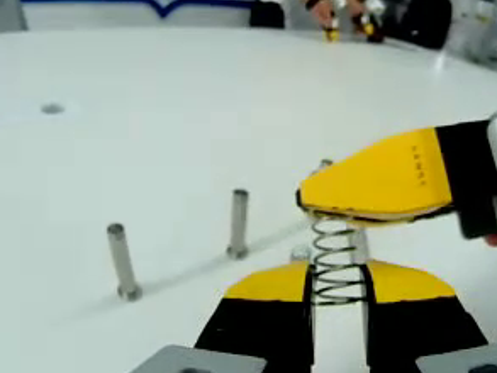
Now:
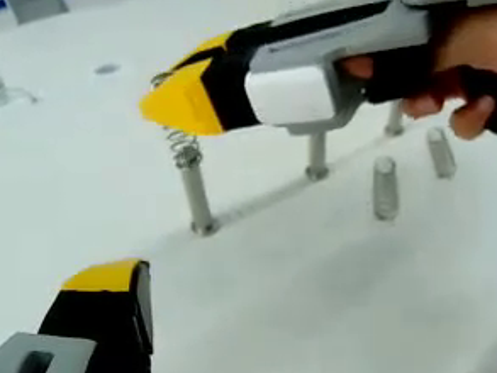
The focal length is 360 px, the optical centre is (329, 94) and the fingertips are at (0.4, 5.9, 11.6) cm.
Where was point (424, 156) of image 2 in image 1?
[341, 246]
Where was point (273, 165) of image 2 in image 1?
[195, 241]
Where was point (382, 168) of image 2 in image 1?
[299, 254]
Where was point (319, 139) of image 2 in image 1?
[242, 218]
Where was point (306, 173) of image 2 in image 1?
[227, 252]
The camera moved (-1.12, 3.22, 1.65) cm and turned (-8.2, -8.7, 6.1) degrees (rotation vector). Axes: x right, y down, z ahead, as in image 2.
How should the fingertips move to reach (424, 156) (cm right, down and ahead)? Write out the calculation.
Match in image 1: (341, 246)
Lens distortion: too large to triangulate
Depth ≈ 28.1 cm
Right of the camera ≈ 7.7 cm
Down from the camera ≈ 5.1 cm
From the fingertips = (right, down, depth) - fingertips = (7.7, 5.1, 28.1) - (0.4, 5.9, 11.6) = (7.3, -0.8, 16.5) cm
Between the fingers? no
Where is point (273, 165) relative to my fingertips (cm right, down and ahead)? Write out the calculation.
Match in image 1: (195, 241)
Lens distortion: too large to triangulate
Depth ≈ 26.6 cm
Right of the camera ≈ -4.2 cm
Down from the camera ≈ 5.4 cm
From the fingertips = (right, down, depth) - fingertips = (-4.2, 5.4, 26.6) - (0.4, 5.9, 11.6) = (-4.6, -0.5, 15.0) cm
Between the fingers? no
